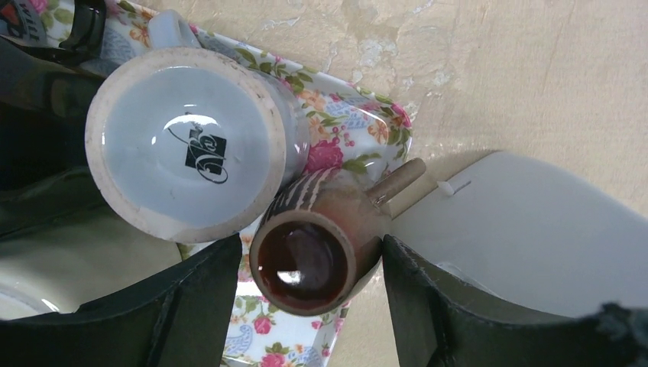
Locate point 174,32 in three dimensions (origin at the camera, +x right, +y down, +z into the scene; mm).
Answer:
(-72, -72, 152)

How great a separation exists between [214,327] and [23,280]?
81mm

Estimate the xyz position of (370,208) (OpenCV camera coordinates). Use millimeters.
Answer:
(18, 10, 142)

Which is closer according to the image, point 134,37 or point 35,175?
point 35,175

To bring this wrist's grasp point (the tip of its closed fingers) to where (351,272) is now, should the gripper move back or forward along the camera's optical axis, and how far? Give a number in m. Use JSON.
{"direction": "back", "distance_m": 0.029}

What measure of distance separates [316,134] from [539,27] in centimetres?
15.4

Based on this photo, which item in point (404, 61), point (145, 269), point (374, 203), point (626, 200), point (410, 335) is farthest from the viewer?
point (626, 200)

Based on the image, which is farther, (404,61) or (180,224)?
(404,61)

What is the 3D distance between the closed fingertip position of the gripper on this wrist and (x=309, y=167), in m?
0.07

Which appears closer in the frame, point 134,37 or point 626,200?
point 134,37

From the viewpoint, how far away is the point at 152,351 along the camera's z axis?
2.80 inches

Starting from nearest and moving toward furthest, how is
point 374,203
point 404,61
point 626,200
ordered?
point 374,203 → point 404,61 → point 626,200

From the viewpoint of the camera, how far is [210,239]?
0.12 metres

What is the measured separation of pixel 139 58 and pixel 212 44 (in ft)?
0.30

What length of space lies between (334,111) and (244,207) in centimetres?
10.9

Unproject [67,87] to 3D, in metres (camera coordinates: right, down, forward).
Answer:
(-0.101, -0.038, 0.125)

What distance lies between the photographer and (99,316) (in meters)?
0.06

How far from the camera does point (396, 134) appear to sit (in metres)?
0.20

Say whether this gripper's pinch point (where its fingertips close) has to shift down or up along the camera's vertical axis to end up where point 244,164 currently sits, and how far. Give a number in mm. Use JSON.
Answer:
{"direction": "up", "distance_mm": 32}

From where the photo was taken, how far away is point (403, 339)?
0.11 meters

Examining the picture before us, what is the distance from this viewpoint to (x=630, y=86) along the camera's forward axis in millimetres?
212

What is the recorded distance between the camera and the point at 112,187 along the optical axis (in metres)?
0.11

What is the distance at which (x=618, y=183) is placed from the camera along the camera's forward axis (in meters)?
0.22

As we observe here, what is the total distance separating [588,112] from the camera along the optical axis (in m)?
0.21

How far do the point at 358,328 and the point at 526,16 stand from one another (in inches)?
9.18

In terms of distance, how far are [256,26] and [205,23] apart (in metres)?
0.03

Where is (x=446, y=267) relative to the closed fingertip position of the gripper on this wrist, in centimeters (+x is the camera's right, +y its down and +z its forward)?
(6.3, 1.4, 0.6)
